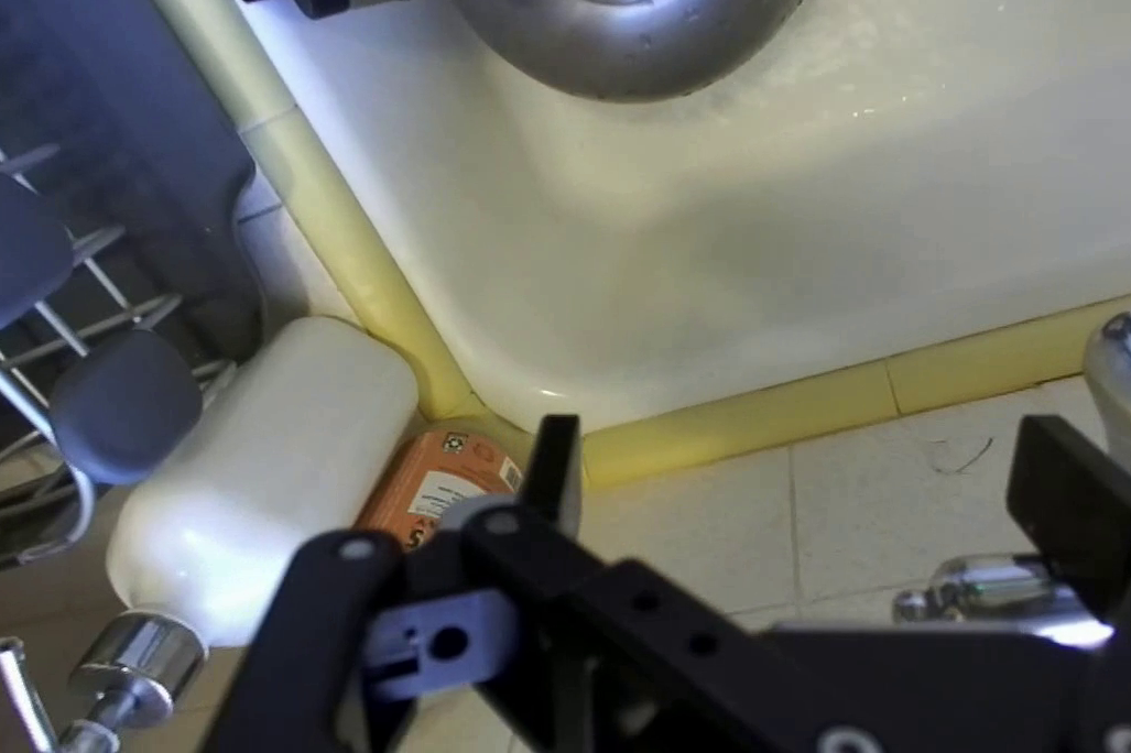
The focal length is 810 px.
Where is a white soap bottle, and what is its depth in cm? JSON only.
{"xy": [262, 466], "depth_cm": 28.3}
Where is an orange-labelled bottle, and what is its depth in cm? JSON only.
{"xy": [443, 483], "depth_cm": 34.1}
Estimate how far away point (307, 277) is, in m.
0.353
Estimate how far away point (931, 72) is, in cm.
44.1
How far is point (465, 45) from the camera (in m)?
0.425
